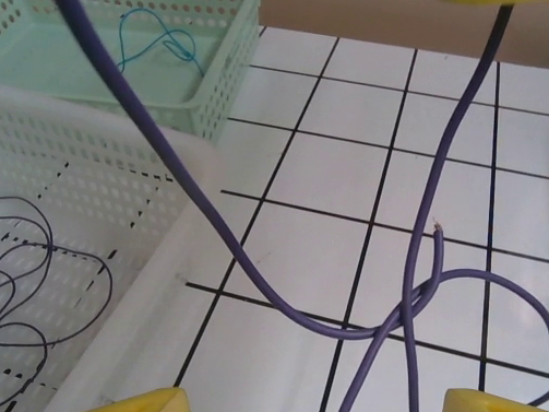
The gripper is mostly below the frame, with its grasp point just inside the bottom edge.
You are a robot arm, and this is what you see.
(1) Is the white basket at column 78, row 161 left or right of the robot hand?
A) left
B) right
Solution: A
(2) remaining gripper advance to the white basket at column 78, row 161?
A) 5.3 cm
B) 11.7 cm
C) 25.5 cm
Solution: C
